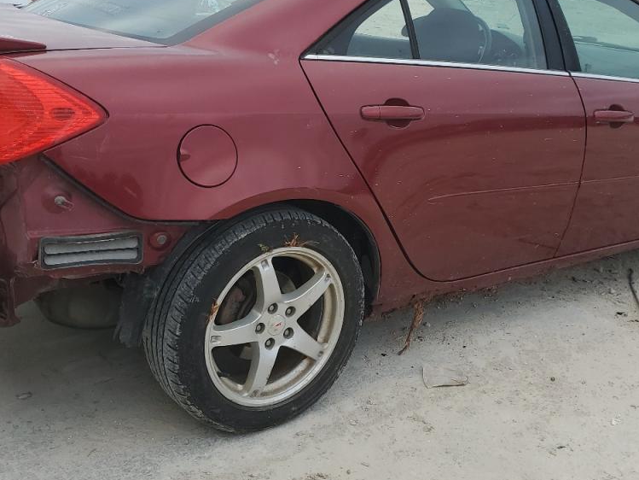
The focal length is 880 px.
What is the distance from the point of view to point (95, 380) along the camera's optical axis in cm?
321

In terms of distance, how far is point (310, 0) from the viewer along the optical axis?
285cm

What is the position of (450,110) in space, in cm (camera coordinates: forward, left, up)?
(307, -46, 46)

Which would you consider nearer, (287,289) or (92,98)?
(92,98)

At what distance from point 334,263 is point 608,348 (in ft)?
4.82

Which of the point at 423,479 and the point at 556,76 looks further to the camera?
the point at 556,76

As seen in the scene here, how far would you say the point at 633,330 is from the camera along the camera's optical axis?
389 cm

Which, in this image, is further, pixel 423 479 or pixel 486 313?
pixel 486 313

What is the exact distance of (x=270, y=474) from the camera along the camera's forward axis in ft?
8.95

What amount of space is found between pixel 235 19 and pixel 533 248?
158 cm

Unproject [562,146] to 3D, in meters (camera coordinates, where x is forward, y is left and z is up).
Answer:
(3.46, -0.96, 0.37)

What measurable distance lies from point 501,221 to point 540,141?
13.6 inches

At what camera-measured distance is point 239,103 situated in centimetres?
258

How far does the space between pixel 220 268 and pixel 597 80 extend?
6.21 feet

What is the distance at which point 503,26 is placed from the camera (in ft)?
11.2

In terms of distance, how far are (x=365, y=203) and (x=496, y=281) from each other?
0.87m

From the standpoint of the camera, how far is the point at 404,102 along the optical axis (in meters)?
2.96

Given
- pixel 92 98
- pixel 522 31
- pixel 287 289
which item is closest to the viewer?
pixel 92 98

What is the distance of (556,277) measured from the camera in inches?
176

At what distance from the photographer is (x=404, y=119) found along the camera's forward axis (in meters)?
2.95

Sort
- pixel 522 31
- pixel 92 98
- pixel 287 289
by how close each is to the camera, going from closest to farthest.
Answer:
pixel 92 98
pixel 287 289
pixel 522 31

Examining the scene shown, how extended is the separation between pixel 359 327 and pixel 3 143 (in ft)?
4.35

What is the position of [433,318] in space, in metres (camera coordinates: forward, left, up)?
(3.91, -0.51, -0.34)
